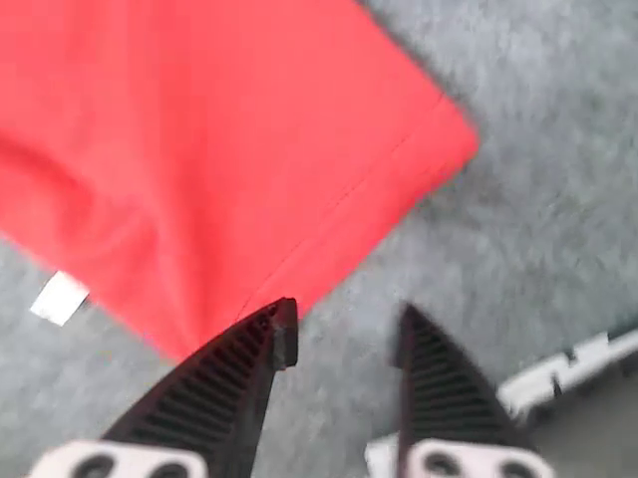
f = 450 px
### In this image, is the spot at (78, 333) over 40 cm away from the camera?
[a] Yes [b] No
b

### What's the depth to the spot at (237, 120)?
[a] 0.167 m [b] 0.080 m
a

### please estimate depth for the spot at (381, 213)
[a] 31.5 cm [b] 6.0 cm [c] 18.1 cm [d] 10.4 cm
c

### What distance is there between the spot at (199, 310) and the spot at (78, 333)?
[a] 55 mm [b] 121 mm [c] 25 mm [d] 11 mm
a

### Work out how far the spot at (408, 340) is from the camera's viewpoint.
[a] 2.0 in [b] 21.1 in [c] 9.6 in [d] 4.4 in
d

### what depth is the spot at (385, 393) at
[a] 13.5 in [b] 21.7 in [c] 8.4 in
c

